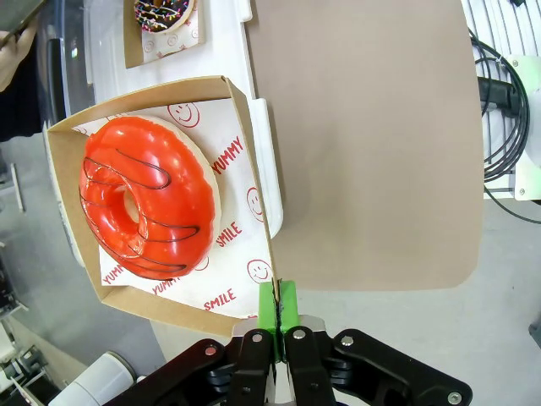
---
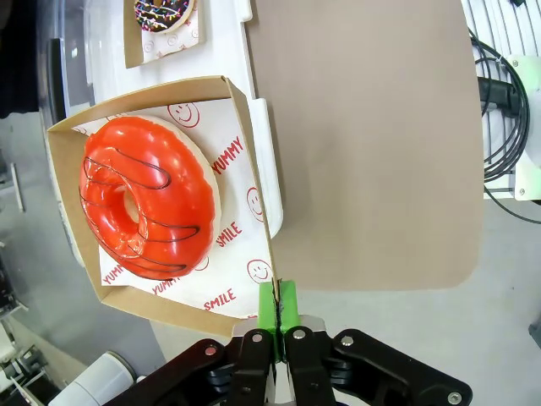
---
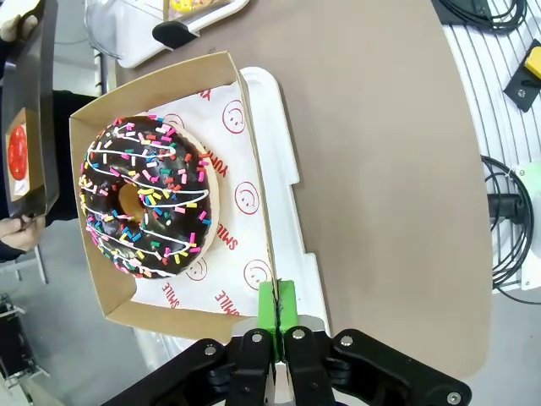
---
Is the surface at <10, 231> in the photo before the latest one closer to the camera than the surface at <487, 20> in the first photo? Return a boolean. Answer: false
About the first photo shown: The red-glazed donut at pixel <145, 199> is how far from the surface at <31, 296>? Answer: around 423.7 cm
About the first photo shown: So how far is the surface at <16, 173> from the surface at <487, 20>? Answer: around 346.0 cm
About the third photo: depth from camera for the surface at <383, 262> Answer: around 40.2 cm
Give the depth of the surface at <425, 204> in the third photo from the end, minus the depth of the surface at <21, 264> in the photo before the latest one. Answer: -243.8 cm
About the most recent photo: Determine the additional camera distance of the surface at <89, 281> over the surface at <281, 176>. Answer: around 170.4 cm
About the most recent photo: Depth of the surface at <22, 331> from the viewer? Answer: around 314.8 cm
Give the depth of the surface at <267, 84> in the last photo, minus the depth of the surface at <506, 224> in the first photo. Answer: -59.5 cm
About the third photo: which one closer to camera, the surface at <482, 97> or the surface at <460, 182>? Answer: the surface at <460, 182>
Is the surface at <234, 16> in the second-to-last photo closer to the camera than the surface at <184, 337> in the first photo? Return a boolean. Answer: true
